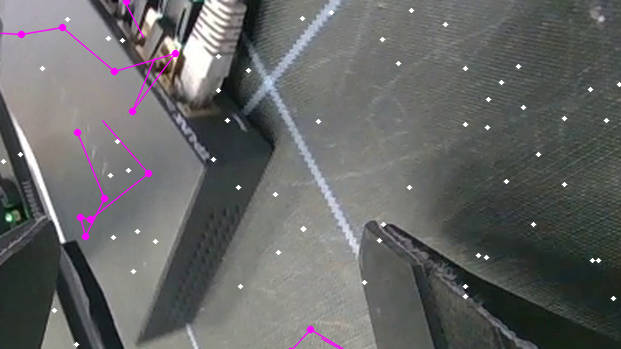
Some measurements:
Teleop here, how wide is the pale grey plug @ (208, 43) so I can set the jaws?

1.6cm

